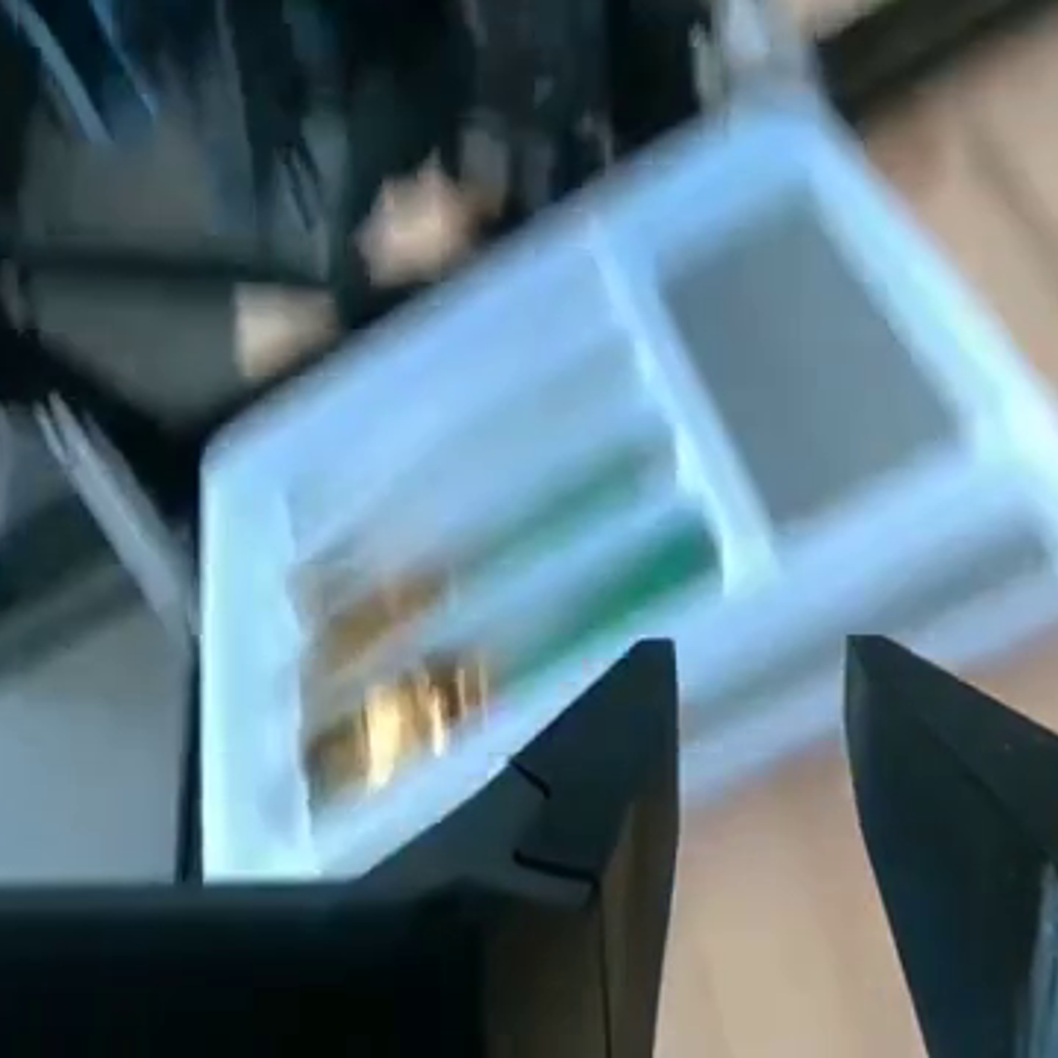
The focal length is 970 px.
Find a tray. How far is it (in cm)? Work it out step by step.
Location: (615, 504)
Opposite edges: (203, 821), (976, 301)
Apparent size = √((976 − 203)² + (821 − 301)²) = 932 px
True size ≈ 39.6 cm
Depth = focal length × true size / apparent size = 970 × 39.6 / 932 = 41.2 cm
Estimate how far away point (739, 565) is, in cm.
36.7
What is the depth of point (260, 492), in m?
0.542
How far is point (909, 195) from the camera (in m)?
0.482
